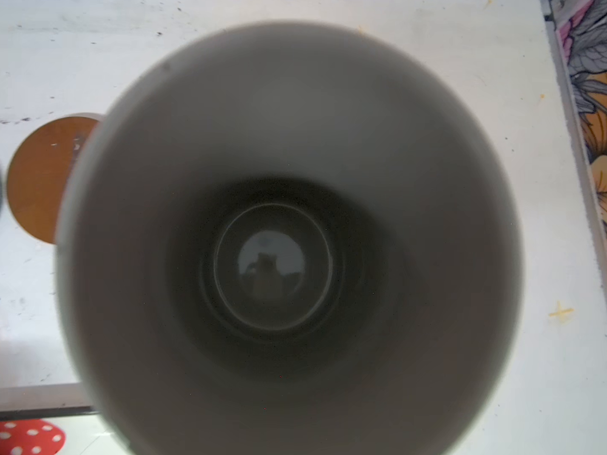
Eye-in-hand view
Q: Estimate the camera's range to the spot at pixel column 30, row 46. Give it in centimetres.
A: 26.3 centimetres
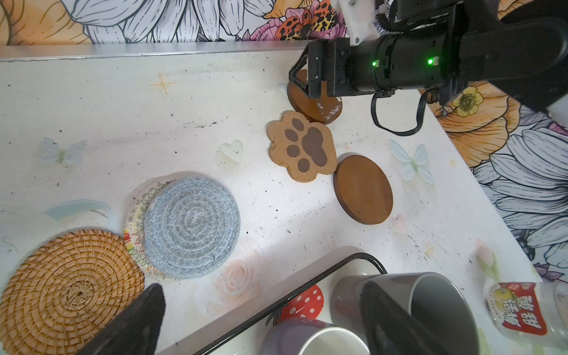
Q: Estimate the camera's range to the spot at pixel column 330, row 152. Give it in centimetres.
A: 38.4 centimetres
